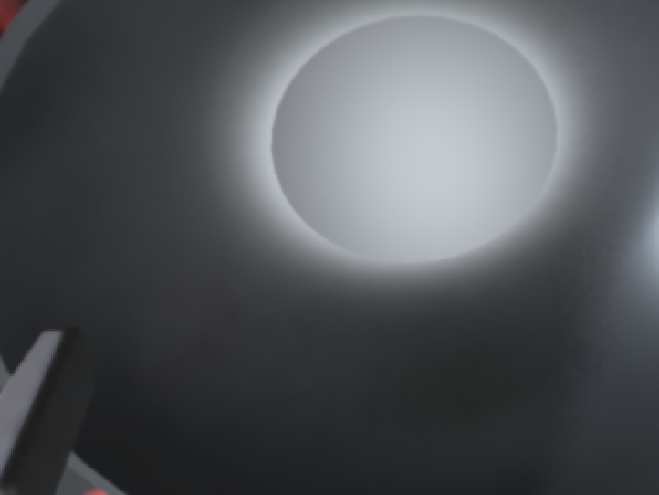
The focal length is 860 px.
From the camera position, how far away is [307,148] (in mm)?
189

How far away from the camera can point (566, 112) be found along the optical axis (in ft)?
0.597

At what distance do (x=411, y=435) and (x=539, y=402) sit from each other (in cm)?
3.1

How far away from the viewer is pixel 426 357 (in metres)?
0.214

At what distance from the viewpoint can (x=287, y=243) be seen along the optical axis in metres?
0.204

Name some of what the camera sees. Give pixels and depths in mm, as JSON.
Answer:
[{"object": "bowl", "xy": [433, 185], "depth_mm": 194}]

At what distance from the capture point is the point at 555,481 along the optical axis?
0.199 metres

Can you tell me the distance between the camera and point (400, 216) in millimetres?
200

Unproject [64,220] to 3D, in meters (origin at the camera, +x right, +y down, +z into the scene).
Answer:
(-0.051, -0.005, 0.169)

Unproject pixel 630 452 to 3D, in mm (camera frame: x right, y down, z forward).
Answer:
(67, 45, 192)

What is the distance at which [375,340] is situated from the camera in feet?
0.702

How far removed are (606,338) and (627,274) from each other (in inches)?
0.63

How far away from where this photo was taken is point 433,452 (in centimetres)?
20.9
